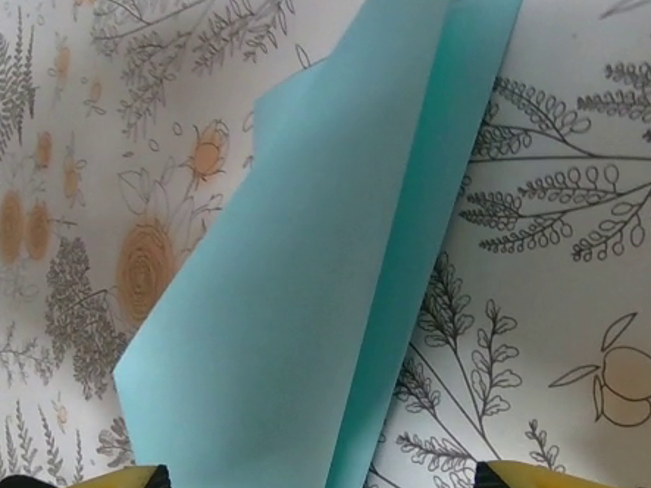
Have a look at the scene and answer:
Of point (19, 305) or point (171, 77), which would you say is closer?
point (171, 77)

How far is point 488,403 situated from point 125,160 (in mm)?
167

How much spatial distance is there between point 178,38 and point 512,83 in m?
0.13

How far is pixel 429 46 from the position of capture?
0.11 meters

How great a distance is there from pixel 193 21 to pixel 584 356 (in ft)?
0.53

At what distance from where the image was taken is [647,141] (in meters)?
0.10

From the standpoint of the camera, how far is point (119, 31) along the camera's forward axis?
0.23 meters

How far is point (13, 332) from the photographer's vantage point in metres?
0.30

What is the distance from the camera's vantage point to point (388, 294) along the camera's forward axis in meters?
0.12

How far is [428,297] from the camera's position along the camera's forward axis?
124 mm

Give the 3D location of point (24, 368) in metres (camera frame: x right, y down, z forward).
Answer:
(-0.153, 0.063, 0.284)

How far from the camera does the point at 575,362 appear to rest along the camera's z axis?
102mm

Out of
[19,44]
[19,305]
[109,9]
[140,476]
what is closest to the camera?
[140,476]

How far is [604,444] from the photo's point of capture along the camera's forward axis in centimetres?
9.7

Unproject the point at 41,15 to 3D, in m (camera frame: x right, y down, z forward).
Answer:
(-0.143, -0.115, 0.291)

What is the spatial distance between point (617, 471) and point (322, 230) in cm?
6.8

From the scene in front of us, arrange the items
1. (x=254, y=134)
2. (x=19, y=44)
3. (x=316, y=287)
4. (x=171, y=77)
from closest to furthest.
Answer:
(x=316, y=287) → (x=254, y=134) → (x=171, y=77) → (x=19, y=44)

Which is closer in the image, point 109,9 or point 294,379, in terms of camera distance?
point 294,379

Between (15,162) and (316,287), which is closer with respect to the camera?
(316,287)

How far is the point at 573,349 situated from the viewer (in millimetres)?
102

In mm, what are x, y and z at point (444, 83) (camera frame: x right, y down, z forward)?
(24, -33, 120)

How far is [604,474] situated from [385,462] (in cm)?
4.8

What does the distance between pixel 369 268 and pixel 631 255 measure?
4.7cm
